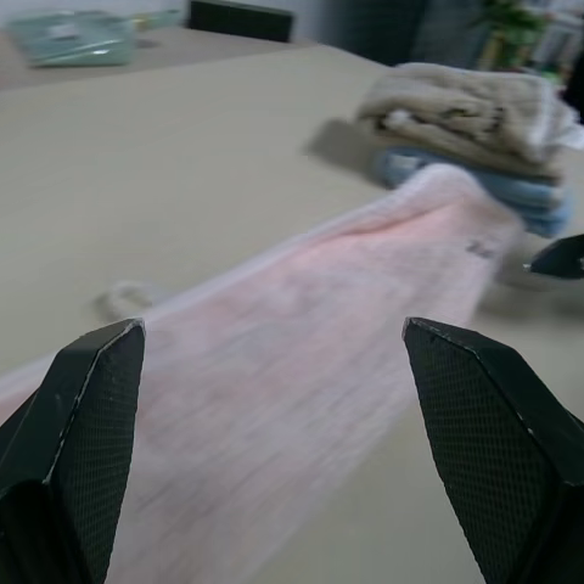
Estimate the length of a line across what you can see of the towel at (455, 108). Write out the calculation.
Actual span ≈ 14.8 cm
Endpoints: (372, 88), (566, 135)
Span in pixels = sqrt((566 - 372)^2 + (135 - 88)^2) = 200 px
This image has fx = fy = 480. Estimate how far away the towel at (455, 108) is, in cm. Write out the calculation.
Distance = focal length * actual span / span in pixels = 480 * 14.8 / 200 = 35.5 cm
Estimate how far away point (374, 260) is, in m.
0.295
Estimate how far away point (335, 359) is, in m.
0.223
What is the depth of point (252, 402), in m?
0.195
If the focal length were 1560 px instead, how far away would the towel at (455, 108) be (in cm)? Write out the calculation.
Distance = focal length * actual span / span in pixels = 1560 * 14.8 / 200 = 115.4 cm
